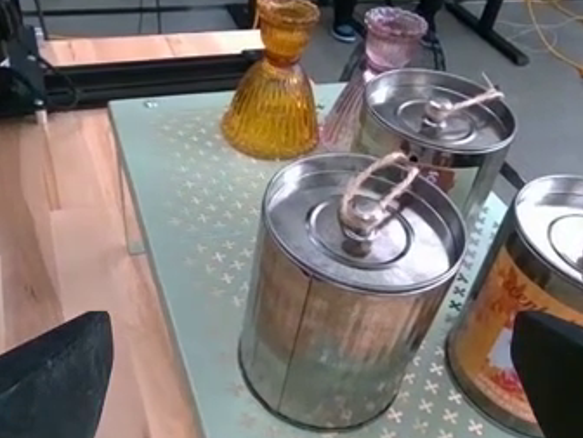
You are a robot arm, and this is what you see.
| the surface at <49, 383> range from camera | 0.078 m |
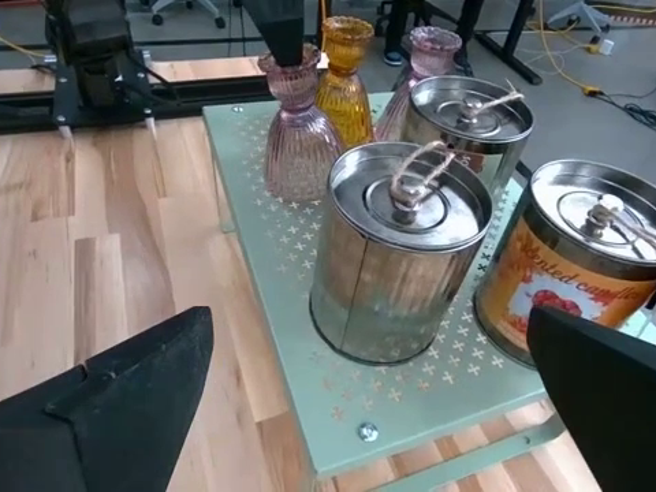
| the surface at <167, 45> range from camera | 2.632 m |
